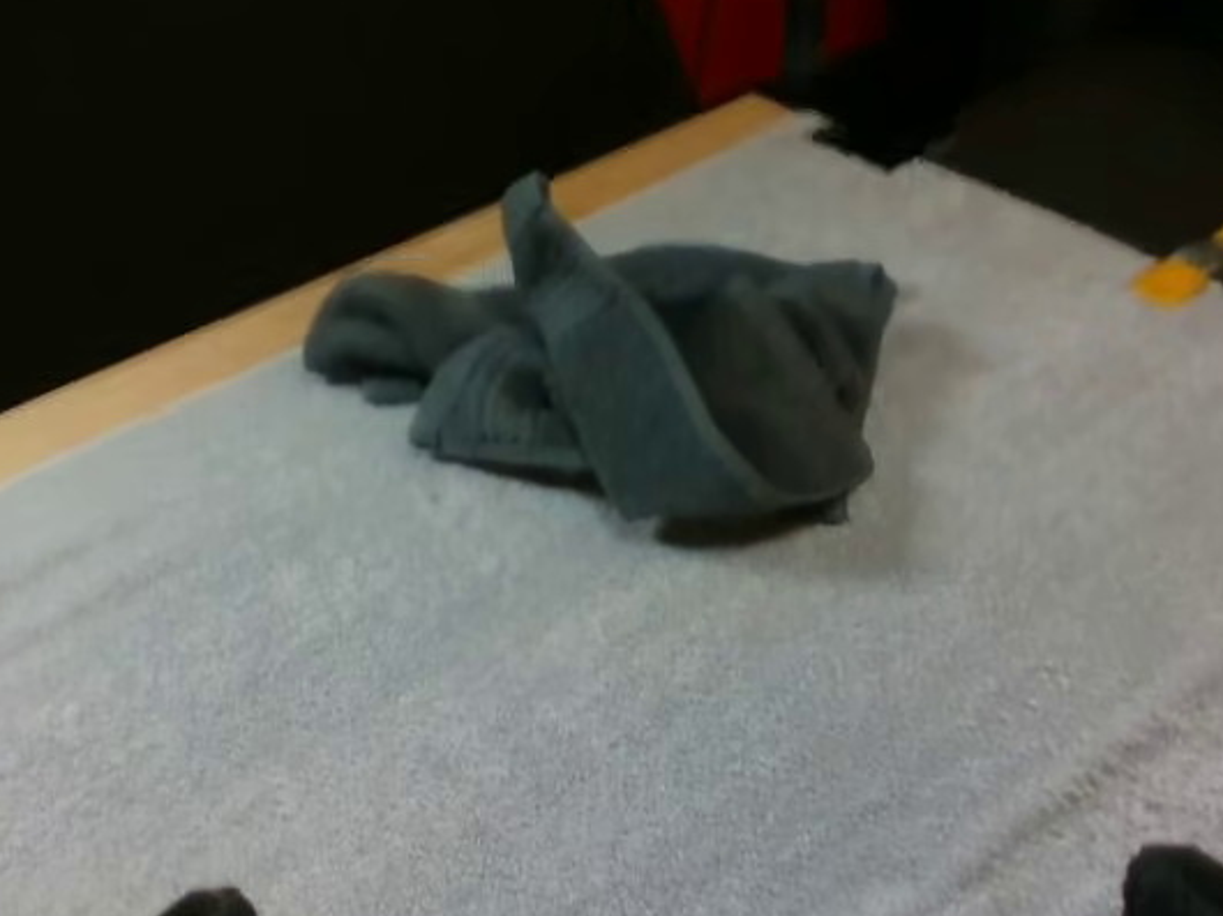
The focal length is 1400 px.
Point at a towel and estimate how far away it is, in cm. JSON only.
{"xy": [573, 374], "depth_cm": 52.6}
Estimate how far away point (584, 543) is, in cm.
54.5
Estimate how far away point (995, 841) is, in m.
0.438
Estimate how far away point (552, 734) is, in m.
0.472
